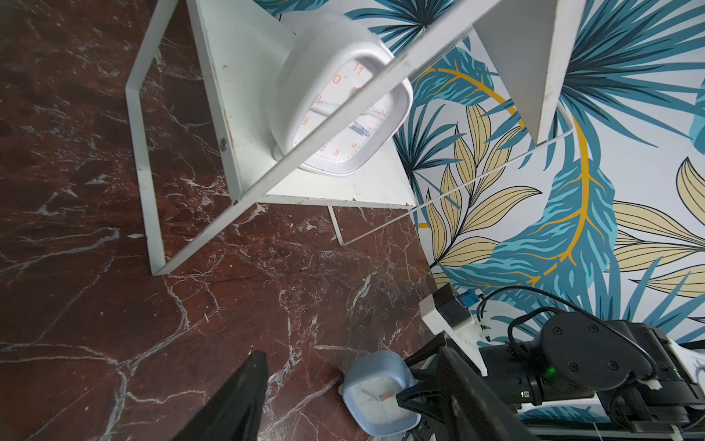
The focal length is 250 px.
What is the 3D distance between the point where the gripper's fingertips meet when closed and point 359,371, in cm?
26.4

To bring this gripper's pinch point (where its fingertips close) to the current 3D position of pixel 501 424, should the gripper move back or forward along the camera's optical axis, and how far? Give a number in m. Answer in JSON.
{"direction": "back", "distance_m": 0.035}

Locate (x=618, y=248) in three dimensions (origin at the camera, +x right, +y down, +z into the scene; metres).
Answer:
(0.602, 0.061, 0.557)

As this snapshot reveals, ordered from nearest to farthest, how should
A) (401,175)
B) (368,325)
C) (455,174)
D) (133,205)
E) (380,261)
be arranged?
(133,205) → (401,175) → (368,325) → (380,261) → (455,174)

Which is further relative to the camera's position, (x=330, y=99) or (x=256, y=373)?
(x=330, y=99)

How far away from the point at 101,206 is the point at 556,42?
348 millimetres

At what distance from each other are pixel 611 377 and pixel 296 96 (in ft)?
1.025

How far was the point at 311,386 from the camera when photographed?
0.314m

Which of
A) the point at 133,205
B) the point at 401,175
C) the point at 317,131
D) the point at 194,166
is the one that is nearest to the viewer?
the point at 317,131

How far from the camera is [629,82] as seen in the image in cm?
54.1

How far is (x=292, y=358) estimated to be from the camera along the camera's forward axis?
30.9cm

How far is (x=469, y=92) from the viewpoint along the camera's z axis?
73.3 centimetres

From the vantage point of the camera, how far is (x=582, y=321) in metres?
0.226

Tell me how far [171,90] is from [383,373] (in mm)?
431

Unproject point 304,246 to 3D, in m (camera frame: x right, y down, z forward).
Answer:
(-0.075, 0.041, 0.396)

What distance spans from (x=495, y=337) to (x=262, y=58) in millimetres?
831

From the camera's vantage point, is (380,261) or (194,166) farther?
(380,261)

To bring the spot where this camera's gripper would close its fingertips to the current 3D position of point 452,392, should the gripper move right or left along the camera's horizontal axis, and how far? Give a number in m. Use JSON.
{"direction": "right", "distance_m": 0.033}

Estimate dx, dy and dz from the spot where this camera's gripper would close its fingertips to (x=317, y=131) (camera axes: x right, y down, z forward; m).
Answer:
(-0.016, -0.088, 0.016)

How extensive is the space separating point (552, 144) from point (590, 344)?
0.574 metres

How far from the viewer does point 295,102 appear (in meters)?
0.148

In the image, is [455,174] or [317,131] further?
[455,174]

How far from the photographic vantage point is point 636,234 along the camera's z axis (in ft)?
1.772

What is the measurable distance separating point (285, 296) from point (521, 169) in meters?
0.673

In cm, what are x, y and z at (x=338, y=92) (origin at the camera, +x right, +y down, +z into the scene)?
(-0.9, -7.7, 15.9)

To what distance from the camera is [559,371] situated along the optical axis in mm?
212

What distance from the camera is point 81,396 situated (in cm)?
17.6
